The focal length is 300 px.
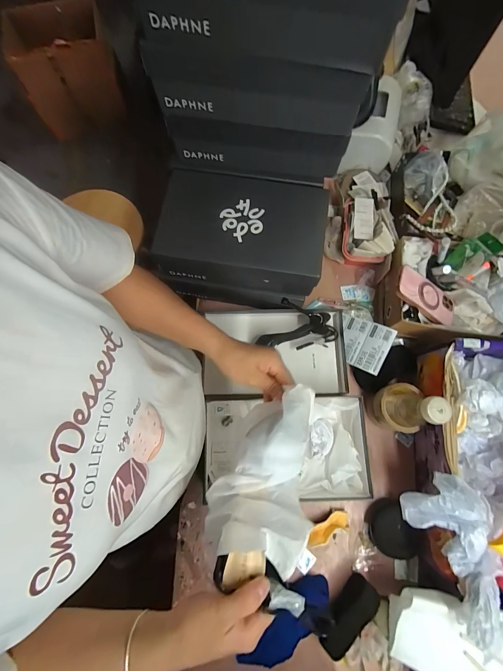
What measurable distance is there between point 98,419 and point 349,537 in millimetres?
545

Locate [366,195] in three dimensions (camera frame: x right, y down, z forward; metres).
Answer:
(0.265, -0.322, 0.680)

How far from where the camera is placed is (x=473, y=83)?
76.1 centimetres

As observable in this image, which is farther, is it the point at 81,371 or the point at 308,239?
the point at 308,239

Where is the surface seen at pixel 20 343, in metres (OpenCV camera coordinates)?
(-0.157, 0.006, 0.200)

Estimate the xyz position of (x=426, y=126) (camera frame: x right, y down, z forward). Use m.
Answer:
(0.460, -0.550, 0.776)

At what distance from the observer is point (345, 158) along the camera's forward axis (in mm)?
709

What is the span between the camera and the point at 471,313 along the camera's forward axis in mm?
599

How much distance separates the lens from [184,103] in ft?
1.452

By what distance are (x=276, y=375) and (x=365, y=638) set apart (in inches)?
20.31

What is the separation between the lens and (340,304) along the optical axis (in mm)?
685

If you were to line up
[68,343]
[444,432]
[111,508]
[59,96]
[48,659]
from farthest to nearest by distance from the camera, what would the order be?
[59,96] > [444,432] > [48,659] > [111,508] > [68,343]

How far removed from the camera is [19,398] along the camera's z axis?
0.196 m

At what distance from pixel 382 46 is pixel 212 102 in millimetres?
229

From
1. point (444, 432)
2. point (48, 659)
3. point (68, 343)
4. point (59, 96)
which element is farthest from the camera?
point (59, 96)

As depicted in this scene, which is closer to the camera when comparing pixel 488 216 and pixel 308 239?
pixel 308 239

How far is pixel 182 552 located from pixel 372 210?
81.3 cm

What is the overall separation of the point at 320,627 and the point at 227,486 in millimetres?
373

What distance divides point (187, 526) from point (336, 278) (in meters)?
0.621

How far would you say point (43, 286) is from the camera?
22.0cm

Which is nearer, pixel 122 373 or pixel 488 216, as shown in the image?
pixel 122 373

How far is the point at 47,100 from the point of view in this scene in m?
1.412

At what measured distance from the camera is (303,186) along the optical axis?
1.791ft
